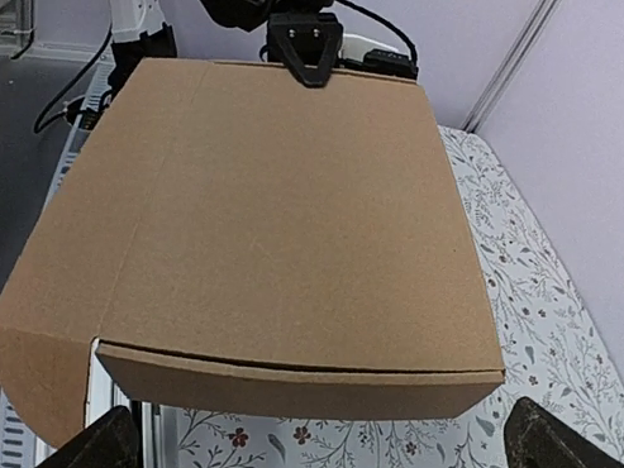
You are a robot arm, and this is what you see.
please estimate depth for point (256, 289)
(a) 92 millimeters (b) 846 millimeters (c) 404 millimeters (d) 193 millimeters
(d) 193 millimeters

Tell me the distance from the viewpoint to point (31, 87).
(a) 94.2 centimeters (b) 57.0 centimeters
(b) 57.0 centimeters

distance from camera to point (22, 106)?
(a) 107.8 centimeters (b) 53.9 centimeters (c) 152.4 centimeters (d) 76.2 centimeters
(b) 53.9 centimeters

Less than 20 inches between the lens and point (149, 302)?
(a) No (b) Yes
(b) Yes

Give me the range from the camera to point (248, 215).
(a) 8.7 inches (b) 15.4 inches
(a) 8.7 inches

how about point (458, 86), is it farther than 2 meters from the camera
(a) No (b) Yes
(a) No

